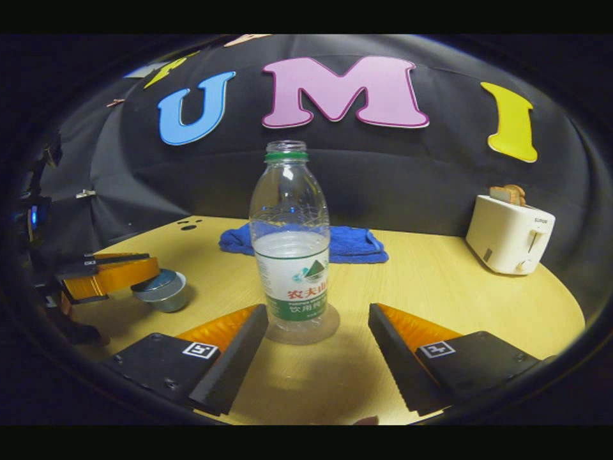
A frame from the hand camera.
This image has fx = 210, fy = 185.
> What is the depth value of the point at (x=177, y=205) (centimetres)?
61.0 cm, roughly.
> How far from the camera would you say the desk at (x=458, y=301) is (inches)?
It's about 8.8 in away.
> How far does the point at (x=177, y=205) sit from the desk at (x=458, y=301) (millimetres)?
I'd say 814 mm.
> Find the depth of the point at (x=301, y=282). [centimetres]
The depth is 16.3 cm.
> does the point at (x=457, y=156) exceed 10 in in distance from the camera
Yes
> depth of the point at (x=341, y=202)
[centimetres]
I'd say 50.0 cm.
